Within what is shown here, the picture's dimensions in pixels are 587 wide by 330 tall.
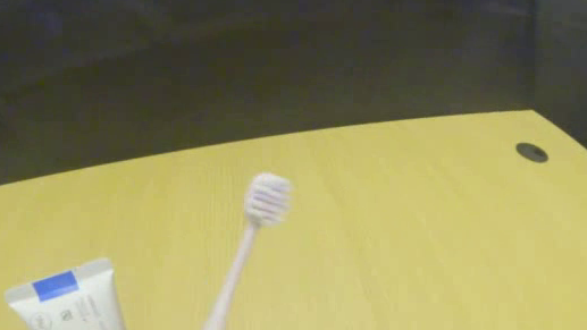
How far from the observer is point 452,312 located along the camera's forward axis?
272mm

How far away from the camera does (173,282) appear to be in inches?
12.61

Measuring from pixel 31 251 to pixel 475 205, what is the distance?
555 millimetres

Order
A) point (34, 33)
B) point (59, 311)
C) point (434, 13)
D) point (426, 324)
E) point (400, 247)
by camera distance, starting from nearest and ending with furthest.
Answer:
point (59, 311) → point (426, 324) → point (400, 247) → point (34, 33) → point (434, 13)

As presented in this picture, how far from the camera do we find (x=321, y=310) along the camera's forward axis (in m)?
0.287

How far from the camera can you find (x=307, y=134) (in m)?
0.588

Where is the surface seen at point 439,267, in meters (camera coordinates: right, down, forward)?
(0.148, 0.101, 0.321)

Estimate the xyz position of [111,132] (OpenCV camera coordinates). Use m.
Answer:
(-0.280, -0.065, 0.521)

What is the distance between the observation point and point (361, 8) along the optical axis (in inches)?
19.04

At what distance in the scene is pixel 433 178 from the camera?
17.76 inches

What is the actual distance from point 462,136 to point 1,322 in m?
0.683

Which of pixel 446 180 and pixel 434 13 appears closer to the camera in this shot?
pixel 446 180

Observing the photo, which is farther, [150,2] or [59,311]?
[150,2]

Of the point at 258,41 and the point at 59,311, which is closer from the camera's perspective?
the point at 59,311

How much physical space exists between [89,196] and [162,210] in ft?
0.468

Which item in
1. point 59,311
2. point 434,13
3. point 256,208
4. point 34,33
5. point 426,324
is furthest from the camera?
point 434,13

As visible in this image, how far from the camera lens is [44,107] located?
464 mm

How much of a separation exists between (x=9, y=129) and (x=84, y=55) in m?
0.208

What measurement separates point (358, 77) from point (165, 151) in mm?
337

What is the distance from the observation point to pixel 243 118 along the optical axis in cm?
55.9

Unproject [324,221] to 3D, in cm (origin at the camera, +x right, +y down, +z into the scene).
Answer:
(3.5, 6.8, 39.4)

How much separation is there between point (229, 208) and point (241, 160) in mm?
122

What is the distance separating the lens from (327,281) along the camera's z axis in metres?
0.316
